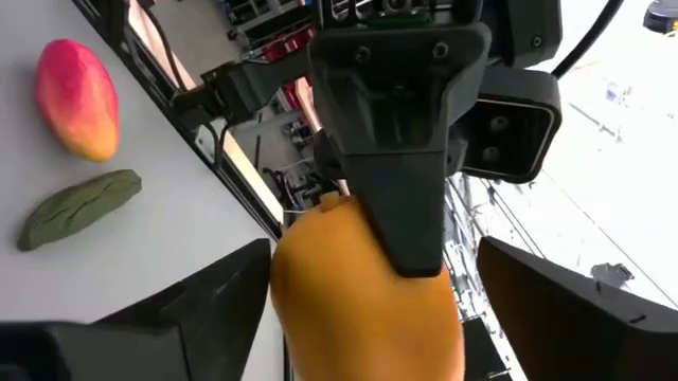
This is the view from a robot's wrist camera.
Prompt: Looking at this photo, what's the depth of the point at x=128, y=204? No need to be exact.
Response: 372mm

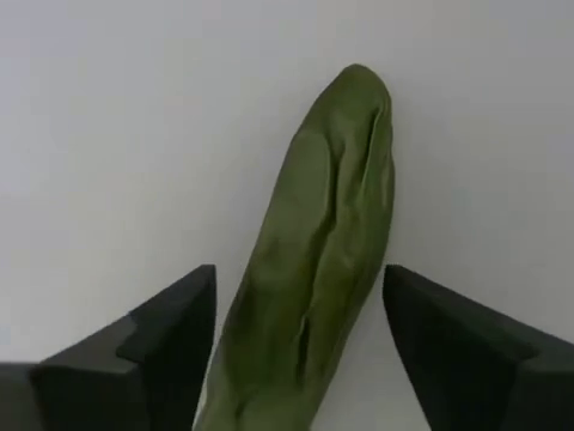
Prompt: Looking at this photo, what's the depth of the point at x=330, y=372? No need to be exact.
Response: 111mm

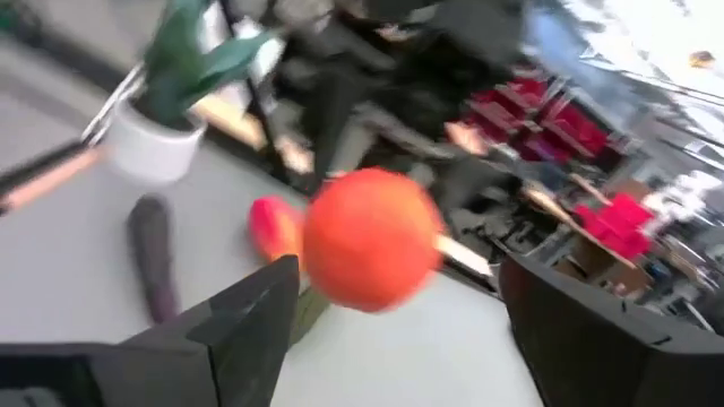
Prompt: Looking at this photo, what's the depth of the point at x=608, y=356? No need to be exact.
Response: 65mm

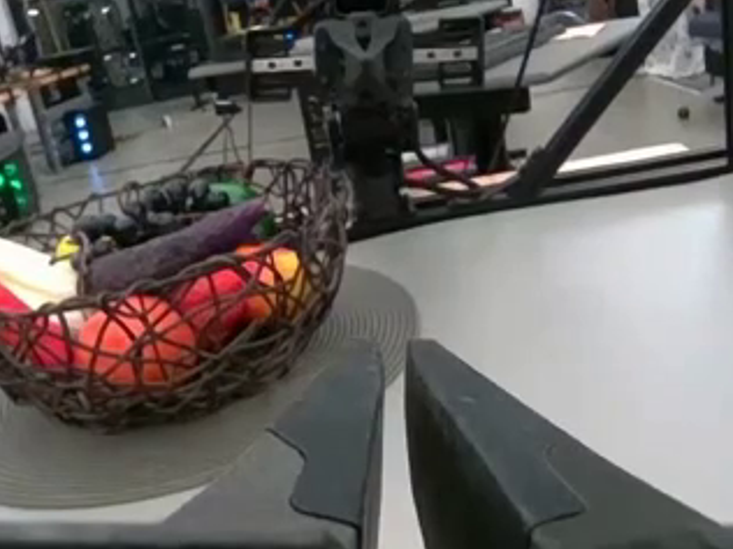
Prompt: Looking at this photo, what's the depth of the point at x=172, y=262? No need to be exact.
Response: 482mm

